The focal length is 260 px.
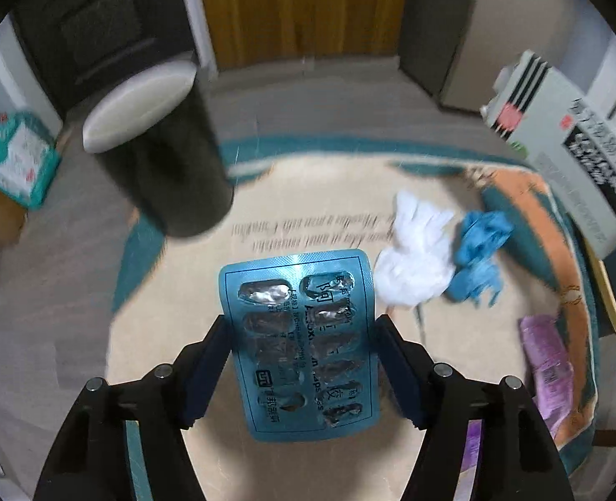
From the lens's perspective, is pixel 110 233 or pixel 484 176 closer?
pixel 484 176

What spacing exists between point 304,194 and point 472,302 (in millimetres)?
169

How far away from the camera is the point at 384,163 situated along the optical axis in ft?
0.75

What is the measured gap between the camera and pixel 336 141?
0.24 metres

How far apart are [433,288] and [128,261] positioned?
25.5 centimetres

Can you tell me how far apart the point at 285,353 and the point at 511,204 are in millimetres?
275

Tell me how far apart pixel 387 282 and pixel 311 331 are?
3.48 inches

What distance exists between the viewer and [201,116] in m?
0.14

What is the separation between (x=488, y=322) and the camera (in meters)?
0.17

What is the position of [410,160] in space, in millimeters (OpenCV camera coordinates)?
(102, -90, 231)

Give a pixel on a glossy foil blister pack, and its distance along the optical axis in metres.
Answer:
[303,351], 0.106 metres

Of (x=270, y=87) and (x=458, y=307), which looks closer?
(x=458, y=307)

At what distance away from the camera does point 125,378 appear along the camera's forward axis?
0.15 m

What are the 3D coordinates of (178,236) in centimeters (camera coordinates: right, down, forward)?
(-10.2, -1.2, 18.5)

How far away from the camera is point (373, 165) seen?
0.23m

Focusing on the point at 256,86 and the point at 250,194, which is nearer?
the point at 250,194

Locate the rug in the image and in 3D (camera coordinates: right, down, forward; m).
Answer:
(307, 218), at (0.000, -0.026, 0.206)

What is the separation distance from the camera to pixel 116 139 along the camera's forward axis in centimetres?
9.1

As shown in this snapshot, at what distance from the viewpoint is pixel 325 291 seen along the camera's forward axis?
0.355ft
